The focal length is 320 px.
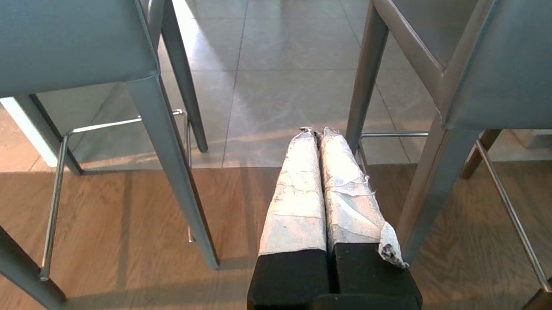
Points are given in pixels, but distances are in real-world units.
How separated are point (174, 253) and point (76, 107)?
694 mm

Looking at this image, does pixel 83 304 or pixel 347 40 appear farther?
pixel 347 40

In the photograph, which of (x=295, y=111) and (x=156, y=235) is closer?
(x=156, y=235)

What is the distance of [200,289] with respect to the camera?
2.416ft

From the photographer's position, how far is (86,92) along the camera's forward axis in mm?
1187

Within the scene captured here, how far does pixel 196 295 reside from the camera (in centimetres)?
72.6

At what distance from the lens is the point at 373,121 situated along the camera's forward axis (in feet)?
3.787

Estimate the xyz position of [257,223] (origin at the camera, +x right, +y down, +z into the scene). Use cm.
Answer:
(-5.1, 18.6, 85.9)

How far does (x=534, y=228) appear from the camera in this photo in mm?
820

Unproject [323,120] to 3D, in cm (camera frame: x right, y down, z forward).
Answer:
(17.5, -12.4, 117.2)

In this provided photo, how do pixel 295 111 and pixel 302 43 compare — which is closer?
pixel 295 111

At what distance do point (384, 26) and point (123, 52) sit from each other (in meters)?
0.468

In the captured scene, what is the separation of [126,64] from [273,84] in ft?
3.237

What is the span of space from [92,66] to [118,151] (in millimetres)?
749

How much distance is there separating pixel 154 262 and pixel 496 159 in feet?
3.481

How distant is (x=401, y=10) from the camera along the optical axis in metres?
0.471

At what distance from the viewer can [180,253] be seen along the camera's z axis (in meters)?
0.801

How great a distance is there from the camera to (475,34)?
0.270 m

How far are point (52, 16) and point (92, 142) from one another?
2.829 feet

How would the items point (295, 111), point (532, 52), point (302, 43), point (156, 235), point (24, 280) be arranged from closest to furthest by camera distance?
point (532, 52)
point (24, 280)
point (156, 235)
point (295, 111)
point (302, 43)

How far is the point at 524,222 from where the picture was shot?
2.725ft

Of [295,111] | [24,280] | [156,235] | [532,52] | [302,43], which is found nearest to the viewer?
[532,52]

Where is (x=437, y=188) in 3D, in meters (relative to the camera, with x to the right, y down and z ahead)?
(0.202, 0.042, 0.390)
